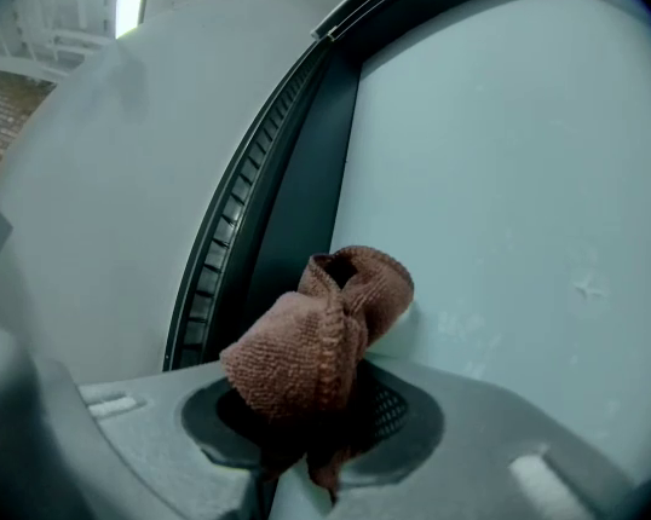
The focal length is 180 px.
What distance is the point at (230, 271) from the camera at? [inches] around 4.0 inches
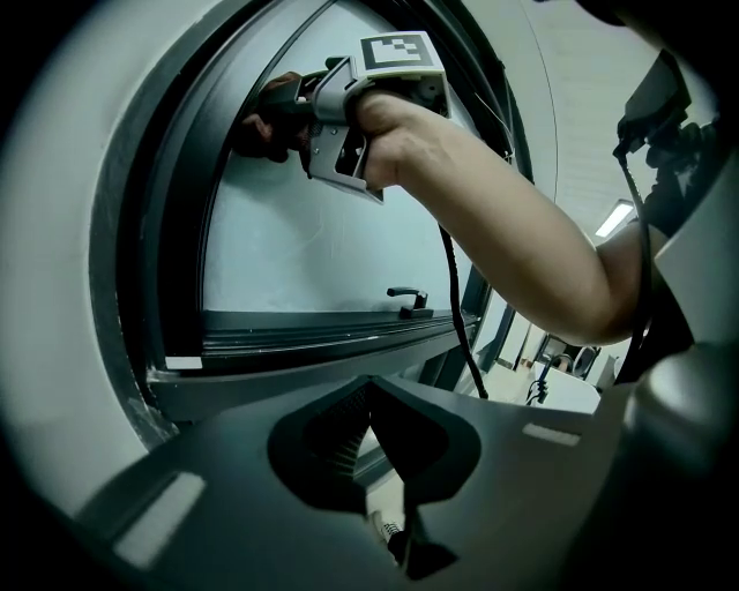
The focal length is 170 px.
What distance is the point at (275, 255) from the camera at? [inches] around 8.8 inches
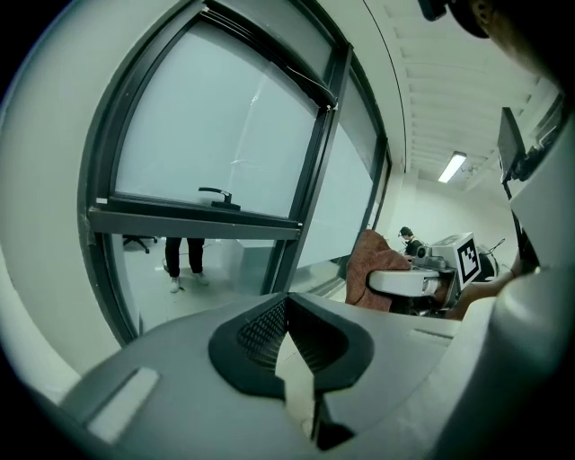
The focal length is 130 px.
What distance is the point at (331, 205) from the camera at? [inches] around 46.0 inches
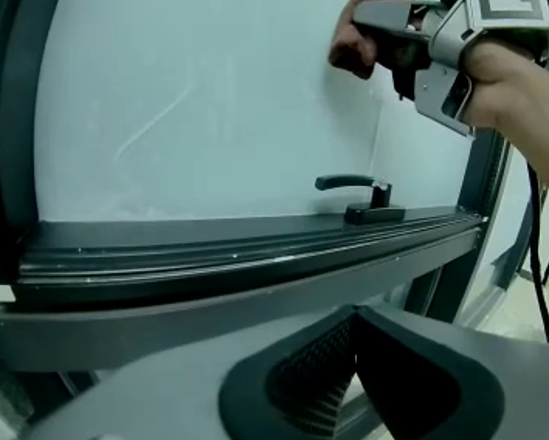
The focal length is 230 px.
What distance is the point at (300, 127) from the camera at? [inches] around 10.8 inches
